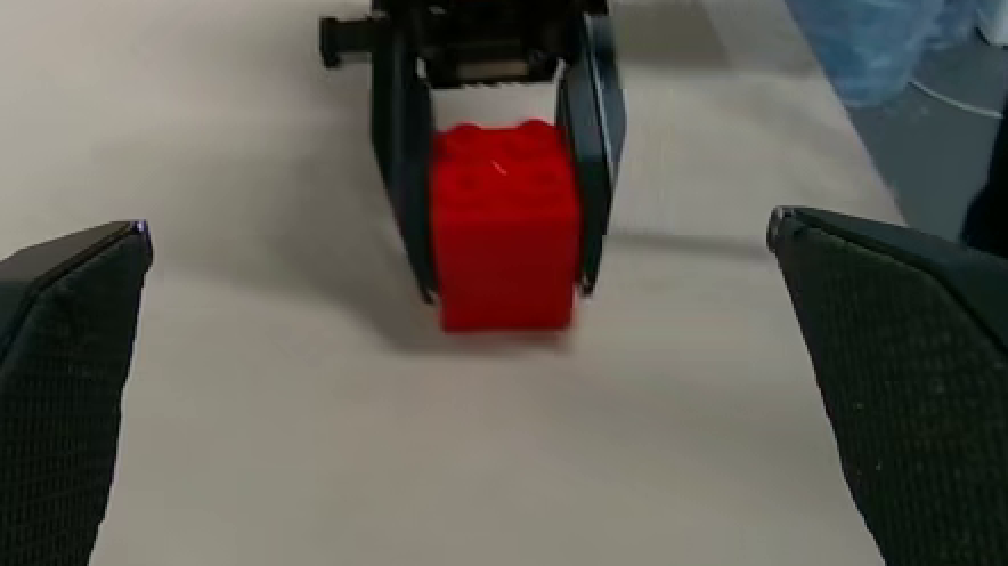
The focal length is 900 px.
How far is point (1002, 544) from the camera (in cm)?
6.6
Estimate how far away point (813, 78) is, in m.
0.303
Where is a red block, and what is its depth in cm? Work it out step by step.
Position in the image: (502, 188)
Endpoints: (504, 131), (508, 330)
Span in the image = sqrt((508 - 504)^2 + (330 - 131)^2) = 199 px
Physical span ≈ 4.6 cm
Distance from the camera = focal length * physical span / span in the image = 900 * 4.6 / 199 = 20.8 cm
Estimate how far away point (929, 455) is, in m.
0.074
